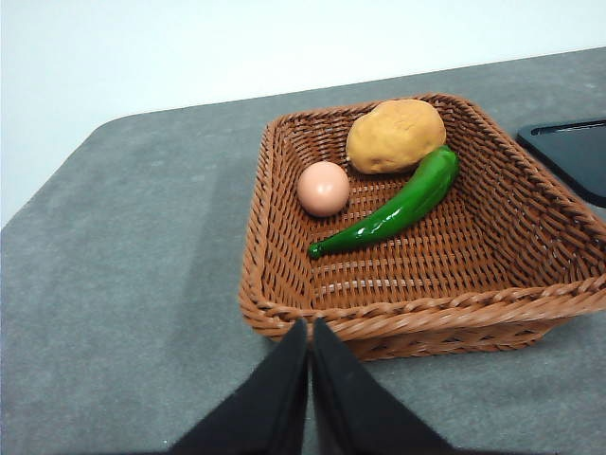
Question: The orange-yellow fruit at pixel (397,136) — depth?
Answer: 36.5 centimetres

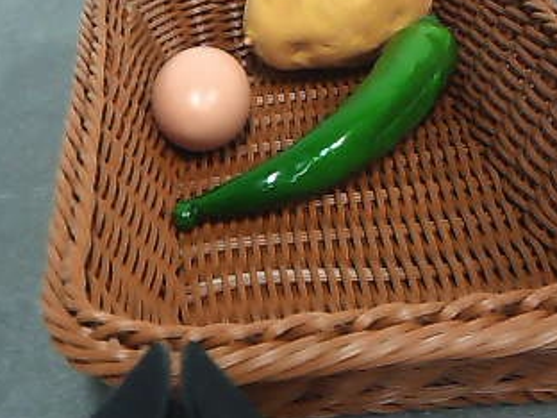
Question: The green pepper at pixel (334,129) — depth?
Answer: 32.3 centimetres

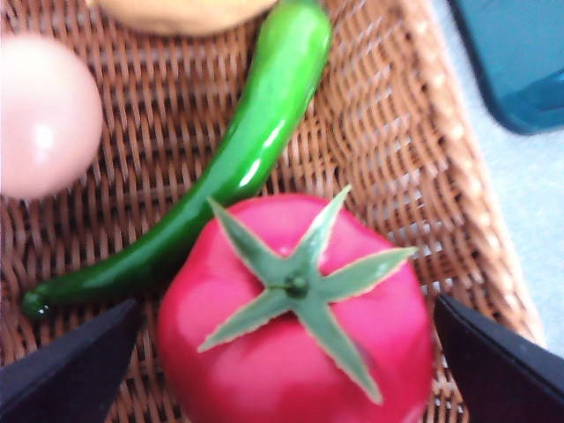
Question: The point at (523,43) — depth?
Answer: 23.9 centimetres

